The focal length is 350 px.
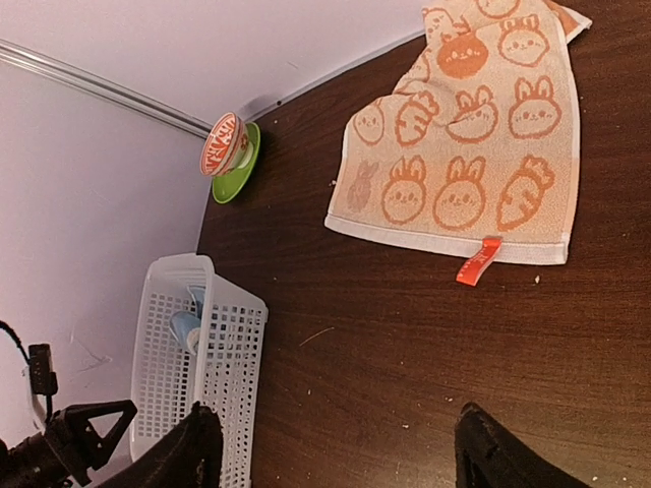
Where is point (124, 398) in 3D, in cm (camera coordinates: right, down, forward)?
(-40.8, 30.9, 55.1)

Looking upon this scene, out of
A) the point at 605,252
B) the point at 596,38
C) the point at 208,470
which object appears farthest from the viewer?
the point at 596,38

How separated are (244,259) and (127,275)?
285 mm

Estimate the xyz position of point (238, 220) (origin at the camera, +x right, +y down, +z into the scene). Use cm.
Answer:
(-14.9, -3.5, 54.4)

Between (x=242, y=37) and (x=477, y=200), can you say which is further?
(x=242, y=37)

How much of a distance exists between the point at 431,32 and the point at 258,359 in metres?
0.43

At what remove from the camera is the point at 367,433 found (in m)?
0.28

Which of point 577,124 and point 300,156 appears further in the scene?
point 300,156

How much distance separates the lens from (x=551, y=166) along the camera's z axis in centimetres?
22.1

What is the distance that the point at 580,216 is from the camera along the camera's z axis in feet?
0.66

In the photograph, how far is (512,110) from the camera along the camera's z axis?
251mm

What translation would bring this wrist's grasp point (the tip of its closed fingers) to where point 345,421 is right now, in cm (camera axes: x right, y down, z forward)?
(1.2, 11.9, 21.1)

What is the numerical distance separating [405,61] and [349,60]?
124mm

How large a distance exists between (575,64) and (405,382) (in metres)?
0.31

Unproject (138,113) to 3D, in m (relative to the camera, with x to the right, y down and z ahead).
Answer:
(-0.404, -0.271, 0.615)

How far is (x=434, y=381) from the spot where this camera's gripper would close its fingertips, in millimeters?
189

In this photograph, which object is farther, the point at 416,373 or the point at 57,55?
the point at 57,55

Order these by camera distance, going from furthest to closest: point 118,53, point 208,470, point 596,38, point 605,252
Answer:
point 118,53
point 596,38
point 605,252
point 208,470

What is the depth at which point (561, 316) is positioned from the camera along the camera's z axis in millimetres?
197

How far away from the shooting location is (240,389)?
0.37 m

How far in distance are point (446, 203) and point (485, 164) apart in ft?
0.16

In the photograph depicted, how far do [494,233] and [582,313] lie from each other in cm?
9.2

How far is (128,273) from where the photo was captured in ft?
1.94

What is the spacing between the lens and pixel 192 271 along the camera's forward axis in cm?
41.5

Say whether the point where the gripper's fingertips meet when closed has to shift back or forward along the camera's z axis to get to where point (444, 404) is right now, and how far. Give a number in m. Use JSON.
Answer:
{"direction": "forward", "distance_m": 0.150}

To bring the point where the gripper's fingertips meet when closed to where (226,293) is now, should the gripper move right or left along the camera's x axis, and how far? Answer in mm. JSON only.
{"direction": "left", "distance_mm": 116}

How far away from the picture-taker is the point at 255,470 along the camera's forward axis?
372 mm
